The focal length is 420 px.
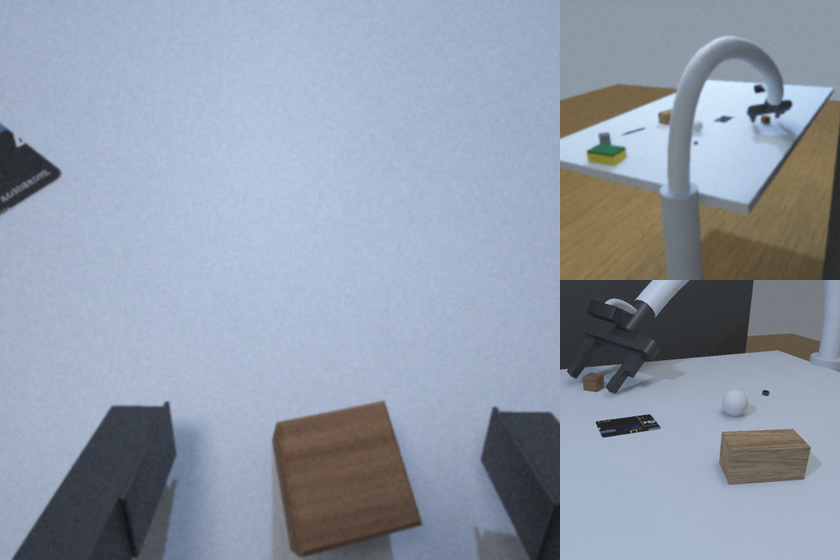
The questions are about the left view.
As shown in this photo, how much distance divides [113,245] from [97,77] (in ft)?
0.309

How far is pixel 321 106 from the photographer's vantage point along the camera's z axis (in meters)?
0.195

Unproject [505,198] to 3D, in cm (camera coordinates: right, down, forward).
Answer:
(9.7, -3.5, 17.3)

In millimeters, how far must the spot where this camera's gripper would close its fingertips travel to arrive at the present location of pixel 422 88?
179

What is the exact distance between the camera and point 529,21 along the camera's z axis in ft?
0.815

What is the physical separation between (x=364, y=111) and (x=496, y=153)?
0.209 feet

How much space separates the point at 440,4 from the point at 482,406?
24.4 centimetres

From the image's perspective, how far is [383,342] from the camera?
0.137 m

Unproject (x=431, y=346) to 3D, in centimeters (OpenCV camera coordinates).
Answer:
(5.1, 2.2, 13.7)

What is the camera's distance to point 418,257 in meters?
0.155

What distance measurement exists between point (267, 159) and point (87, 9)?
13.6 centimetres

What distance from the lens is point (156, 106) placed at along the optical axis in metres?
0.187

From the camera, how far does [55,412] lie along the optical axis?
0.121 m

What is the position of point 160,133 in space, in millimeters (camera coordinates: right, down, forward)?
(-50, -62, 178)

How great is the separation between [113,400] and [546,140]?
21.5cm

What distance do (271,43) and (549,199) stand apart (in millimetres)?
155

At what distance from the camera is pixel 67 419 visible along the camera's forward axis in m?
0.120

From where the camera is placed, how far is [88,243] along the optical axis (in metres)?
0.149

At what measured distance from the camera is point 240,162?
0.568 feet
